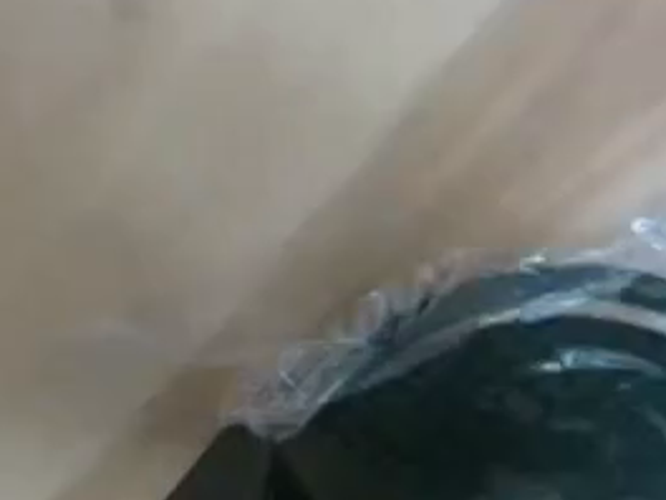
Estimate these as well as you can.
Relative to the camera, the spot at x=354, y=438 sits at a depth of 11 cm.
In this image, the depth of the spot at x=568, y=243 is roughly 12 cm.
Comparing the spot at x=245, y=470 and the spot at x=609, y=428, the smaller distance from the camera belongs to the spot at x=245, y=470.
From the viewpoint of this photo, the spot at x=3, y=215 is 9 cm away.
The depth of the spot at x=369, y=375 is 11 cm.
Along the camera's viewing axis, the spot at x=21, y=498 is 10 cm out.
